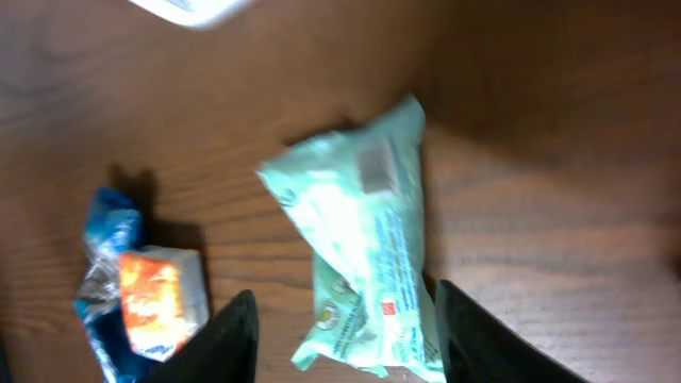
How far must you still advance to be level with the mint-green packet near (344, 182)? about 6.2cm
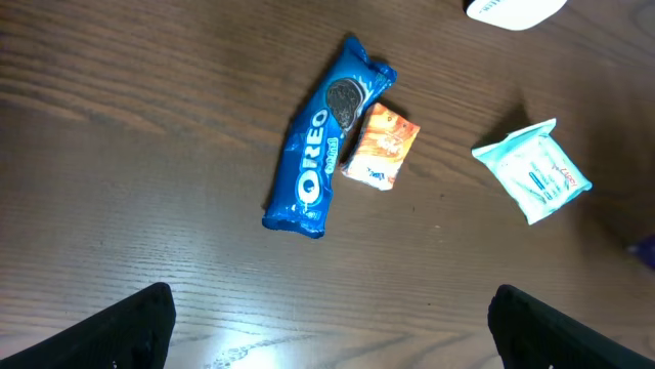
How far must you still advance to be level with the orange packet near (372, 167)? about 22.2cm
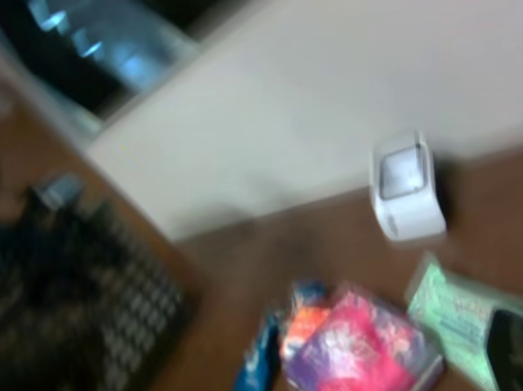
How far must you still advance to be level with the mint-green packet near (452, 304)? about 22.0cm
